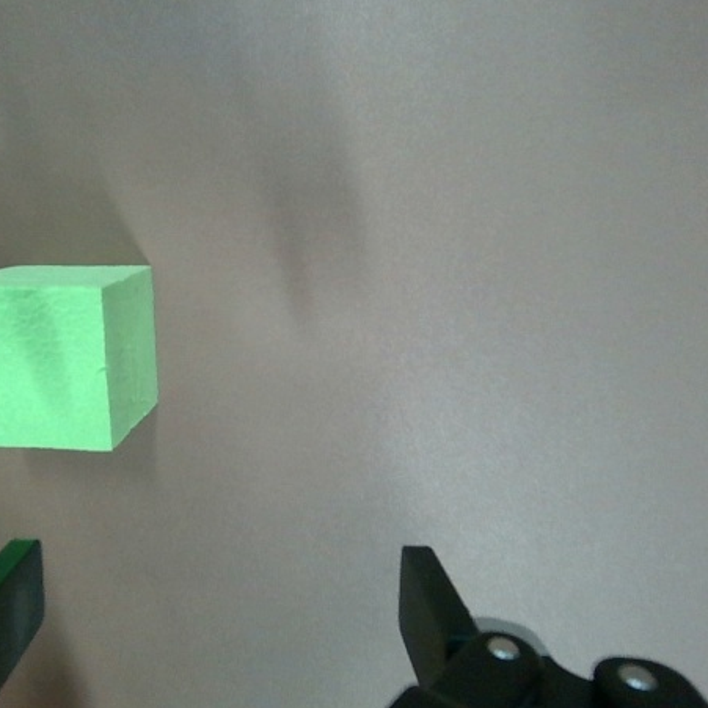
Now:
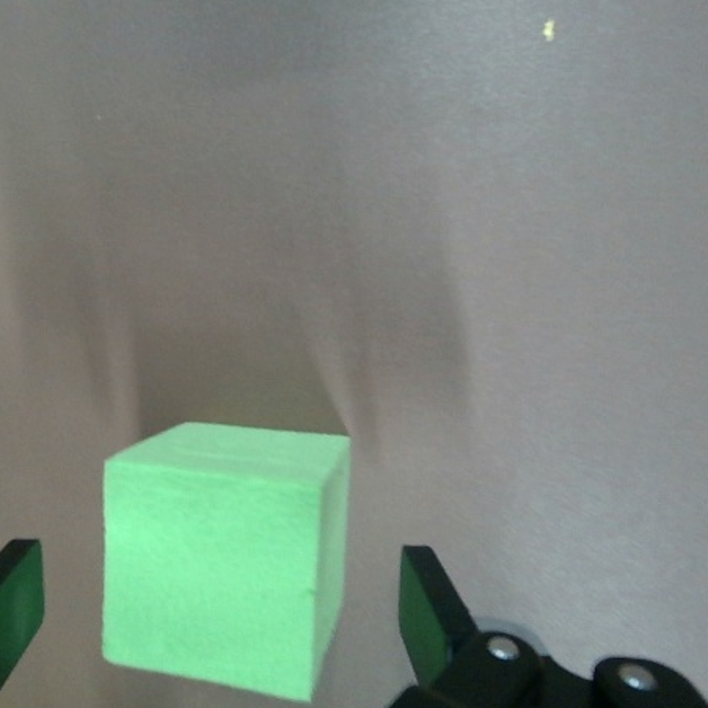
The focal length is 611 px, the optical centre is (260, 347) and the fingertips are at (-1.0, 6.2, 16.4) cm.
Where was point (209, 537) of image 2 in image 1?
[21, 336]
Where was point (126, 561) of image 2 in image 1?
out of view
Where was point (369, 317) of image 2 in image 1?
[159, 164]
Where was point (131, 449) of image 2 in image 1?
out of view
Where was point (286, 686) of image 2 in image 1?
[94, 442]
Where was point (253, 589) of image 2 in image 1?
[60, 372]
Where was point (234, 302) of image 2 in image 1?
[42, 154]
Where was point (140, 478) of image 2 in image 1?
out of view
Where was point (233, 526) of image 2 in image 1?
[39, 326]
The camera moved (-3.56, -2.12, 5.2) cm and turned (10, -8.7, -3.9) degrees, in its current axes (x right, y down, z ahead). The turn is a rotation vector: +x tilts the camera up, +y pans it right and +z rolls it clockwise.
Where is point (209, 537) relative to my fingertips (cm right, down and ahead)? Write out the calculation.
Same point in image 1: (21, 336)
Lens distortion: small
With the camera's turn undone = (21, 336) rotated by (-10, 8.7, 3.9) degrees = (119, 429)
Parallax in y = 429 − 537 = -108 px
Pixels from centre = 429 − 347 = 82 px
Depth = (focal length × move down − pixels from centre × move ahead) ÷ parallax = (611 × (-2.12) − 82 × 5.2) ÷ (-108) = (-1295.32 − 426.4) ÷ (-108) = -1721.72 ÷ (-108) = 15.9 cm
Right of the camera = (x − centre x) × depth ÷ focal length = (209 − 260) × 15.9 ÷ 611 = -1.3 cm
Down from the camera = (y − centre y) × depth ÷ focal length = (537 − 347) × 15.9 ÷ 611 = 4.9 cm
Offset = (right, down, depth) − fingertips = (-1.3, 4.9, 15.9) − (-1.0, 6.2, 16.4) = (-0.3, -1.3, -0.5) cm
Is that point where the fingertips would close? maybe
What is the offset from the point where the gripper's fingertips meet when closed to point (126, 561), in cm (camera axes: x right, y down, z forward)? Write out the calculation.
Same point in image 1: out of view, so can't triangulate
Estimated depth ≈ 16.6 cm
Right of the camera = (x − centre x) × depth ÷ focal length = (126 − 260) × 16.6 ÷ 611 = -3.6 cm
Down from the camera = (y − centre y) × depth ÷ focal length = (561 − 347) × 16.6 ÷ 611 = 5.8 cm
Offset = (right, down, depth) − fingertips = (-3.6, 5.8, 16.6) − (-1.0, 6.2, 16.4) = (-2.6, -0.4, 0.2) cm
Is that point where the fingertips would close? maybe
